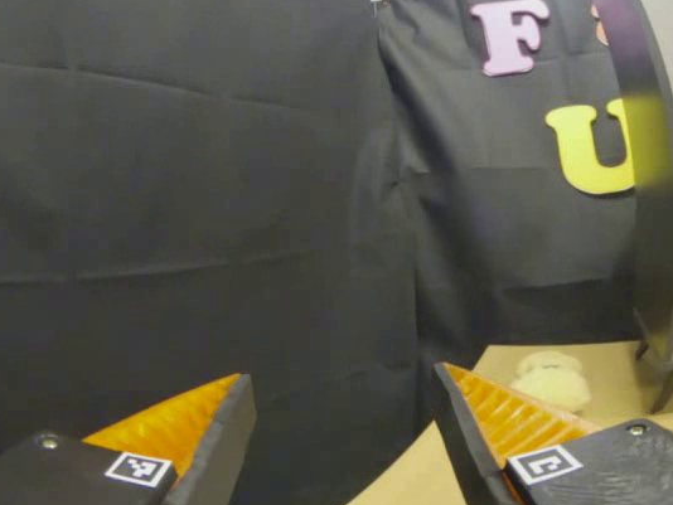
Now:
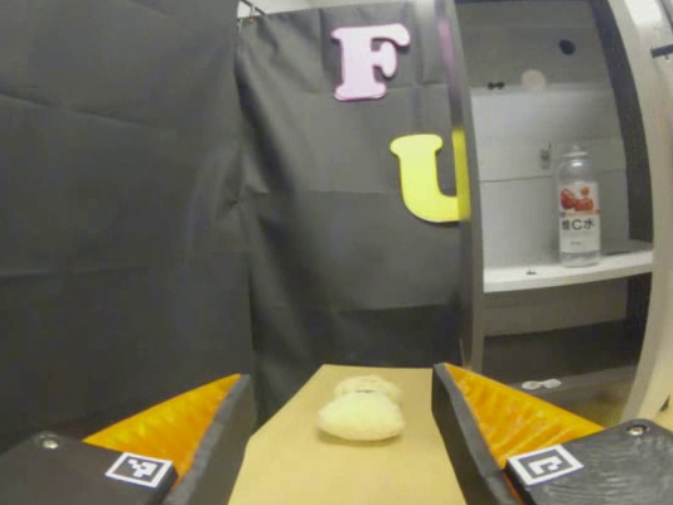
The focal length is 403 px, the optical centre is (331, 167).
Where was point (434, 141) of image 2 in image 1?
[587, 112]
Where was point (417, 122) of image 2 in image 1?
[569, 94]
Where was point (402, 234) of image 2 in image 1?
[565, 208]
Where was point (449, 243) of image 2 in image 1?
[614, 215]
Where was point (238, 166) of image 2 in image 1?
[396, 147]
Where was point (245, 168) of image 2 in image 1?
[402, 148]
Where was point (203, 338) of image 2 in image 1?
[368, 323]
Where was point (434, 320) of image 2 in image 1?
[598, 295]
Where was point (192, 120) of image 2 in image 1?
[347, 103]
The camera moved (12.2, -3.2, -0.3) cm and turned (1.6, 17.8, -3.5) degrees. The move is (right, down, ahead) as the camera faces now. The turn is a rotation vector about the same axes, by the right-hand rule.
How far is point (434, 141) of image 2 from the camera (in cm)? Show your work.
Same point in image 1: (587, 112)
Lens distortion: too large to triangulate
Depth by eye ≈ 139.1 cm
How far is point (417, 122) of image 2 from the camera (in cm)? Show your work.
Same point in image 1: (569, 94)
Lens distortion: too large to triangulate
Depth by eye ≈ 142.0 cm
